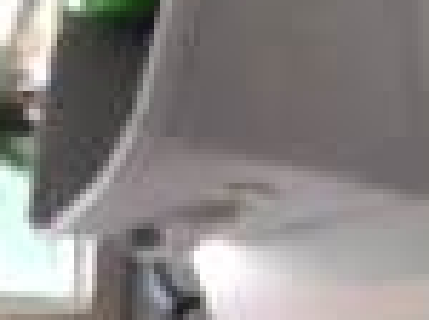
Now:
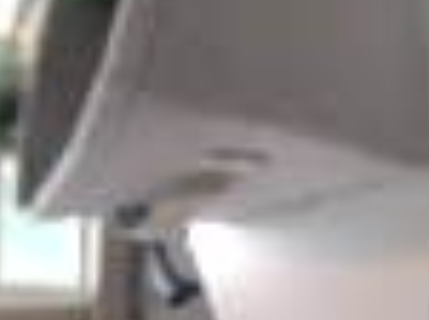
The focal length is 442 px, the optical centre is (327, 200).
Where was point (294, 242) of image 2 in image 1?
[295, 258]
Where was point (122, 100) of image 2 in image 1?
[153, 142]
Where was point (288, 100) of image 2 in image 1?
[301, 135]
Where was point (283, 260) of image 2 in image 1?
[283, 274]
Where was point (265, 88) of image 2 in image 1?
[280, 126]
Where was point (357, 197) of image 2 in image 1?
[358, 218]
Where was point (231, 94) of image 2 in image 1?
[251, 132]
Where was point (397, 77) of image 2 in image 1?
[398, 109]
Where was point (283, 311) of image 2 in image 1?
out of view
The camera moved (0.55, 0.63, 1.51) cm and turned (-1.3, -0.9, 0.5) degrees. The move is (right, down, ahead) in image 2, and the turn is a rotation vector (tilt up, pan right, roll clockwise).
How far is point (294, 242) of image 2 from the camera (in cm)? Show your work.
Match in image 1: (295, 258)
Lens distortion: small
With the camera's turn undone = (295, 258) rotated by (1.3, 0.9, -0.5) degrees = (303, 248)
Disparity in x = 303 − 294 = 9 px, too small to triangulate
Depth ≈ 27.0 cm
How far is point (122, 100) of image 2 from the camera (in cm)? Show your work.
Match in image 1: (153, 142)
Lens distortion: too large to triangulate
Depth ≈ 11.1 cm
